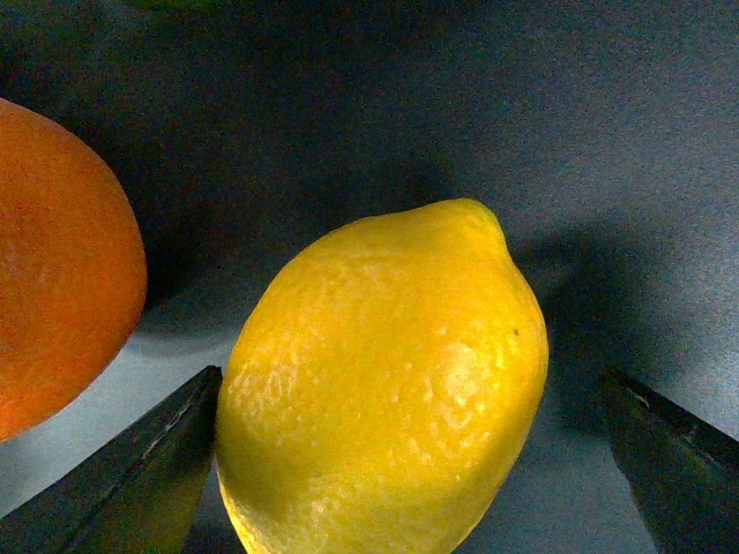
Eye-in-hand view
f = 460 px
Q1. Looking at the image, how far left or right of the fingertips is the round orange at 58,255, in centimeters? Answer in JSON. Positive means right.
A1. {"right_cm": -7.7}

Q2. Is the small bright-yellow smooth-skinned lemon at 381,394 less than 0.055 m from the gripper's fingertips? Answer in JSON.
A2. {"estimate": true}

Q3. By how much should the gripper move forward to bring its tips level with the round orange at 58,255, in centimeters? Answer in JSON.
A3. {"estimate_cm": 1.5}

